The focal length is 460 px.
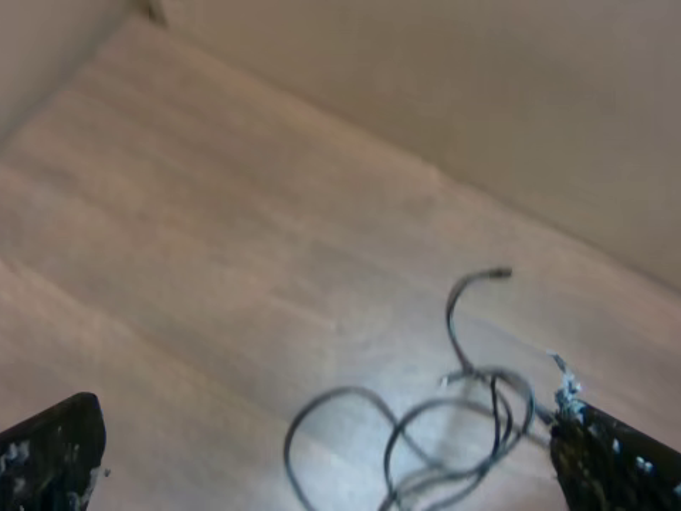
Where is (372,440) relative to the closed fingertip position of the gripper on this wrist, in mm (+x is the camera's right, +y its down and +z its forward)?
(37, 164, 398)

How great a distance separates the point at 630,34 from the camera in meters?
0.375

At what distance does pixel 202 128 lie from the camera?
0.602m

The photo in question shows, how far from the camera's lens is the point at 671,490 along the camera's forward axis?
0.064m

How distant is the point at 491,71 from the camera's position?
46.6cm

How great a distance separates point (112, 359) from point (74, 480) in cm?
45.5

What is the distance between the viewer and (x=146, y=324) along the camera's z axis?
0.507 m

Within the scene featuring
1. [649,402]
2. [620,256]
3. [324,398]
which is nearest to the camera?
[324,398]

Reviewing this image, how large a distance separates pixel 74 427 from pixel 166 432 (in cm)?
43.6

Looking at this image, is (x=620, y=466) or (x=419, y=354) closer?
(x=620, y=466)

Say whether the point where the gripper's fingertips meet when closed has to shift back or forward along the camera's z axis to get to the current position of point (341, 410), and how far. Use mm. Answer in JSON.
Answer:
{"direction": "forward", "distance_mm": 405}

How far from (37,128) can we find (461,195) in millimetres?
553

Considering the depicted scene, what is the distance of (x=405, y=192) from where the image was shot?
604mm

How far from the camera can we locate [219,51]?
646 millimetres

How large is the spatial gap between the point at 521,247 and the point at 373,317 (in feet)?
0.714

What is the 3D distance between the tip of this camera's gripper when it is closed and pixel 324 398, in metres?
0.426

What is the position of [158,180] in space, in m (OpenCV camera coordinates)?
(-0.227, -0.093, 0.568)

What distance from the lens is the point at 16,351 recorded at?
0.481 m

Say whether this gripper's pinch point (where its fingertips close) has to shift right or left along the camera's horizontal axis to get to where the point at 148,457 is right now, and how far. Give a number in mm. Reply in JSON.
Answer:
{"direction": "left", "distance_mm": 193}

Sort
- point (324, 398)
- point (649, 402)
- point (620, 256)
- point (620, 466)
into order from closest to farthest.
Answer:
point (620, 466) < point (324, 398) < point (649, 402) < point (620, 256)

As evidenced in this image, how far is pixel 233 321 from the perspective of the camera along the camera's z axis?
0.520 meters

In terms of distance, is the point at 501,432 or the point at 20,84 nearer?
the point at 501,432

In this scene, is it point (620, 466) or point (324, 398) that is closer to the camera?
point (620, 466)

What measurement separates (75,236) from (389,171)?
0.393 meters

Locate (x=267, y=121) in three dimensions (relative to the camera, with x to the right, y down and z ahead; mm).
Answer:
(-98, -180, 617)

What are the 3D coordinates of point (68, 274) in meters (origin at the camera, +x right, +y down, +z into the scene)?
(-0.309, 0.022, 0.515)

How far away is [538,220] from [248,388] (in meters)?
0.424
